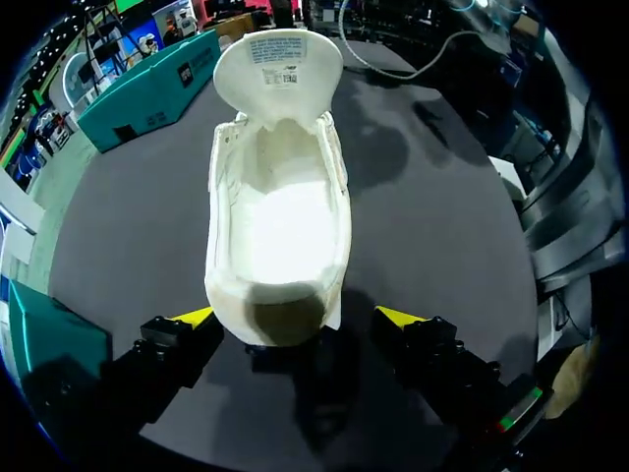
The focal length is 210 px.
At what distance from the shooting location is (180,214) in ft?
0.73

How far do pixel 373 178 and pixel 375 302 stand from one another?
14.2 cm

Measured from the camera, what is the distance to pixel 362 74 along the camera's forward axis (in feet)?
1.22

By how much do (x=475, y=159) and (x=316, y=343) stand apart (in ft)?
1.21

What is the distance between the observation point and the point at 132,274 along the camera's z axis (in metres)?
0.19

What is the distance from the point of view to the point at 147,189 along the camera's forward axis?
0.24 m

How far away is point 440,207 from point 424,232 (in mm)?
48

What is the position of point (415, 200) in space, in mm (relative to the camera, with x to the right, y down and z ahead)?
(126, -42, 219)

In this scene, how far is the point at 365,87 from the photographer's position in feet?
1.11

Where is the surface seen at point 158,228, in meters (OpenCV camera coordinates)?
(-0.188, -0.009, 0.215)

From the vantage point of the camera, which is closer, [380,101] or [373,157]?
[373,157]

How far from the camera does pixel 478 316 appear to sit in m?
0.16

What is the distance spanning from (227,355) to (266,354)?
38mm

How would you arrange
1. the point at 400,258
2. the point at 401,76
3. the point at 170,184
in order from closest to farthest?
the point at 400,258 → the point at 170,184 → the point at 401,76

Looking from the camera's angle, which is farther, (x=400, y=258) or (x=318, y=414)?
(x=400, y=258)

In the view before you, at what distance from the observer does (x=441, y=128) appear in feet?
0.93

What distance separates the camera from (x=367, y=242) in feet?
0.66

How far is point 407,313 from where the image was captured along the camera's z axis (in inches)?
6.69

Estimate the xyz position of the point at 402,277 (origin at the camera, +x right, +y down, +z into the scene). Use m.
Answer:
(0.092, 0.041, 0.184)

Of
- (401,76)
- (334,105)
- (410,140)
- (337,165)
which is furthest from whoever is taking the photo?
(401,76)

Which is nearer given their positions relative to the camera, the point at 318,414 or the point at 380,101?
the point at 318,414

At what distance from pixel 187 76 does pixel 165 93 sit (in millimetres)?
99

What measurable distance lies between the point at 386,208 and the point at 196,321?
0.672 ft
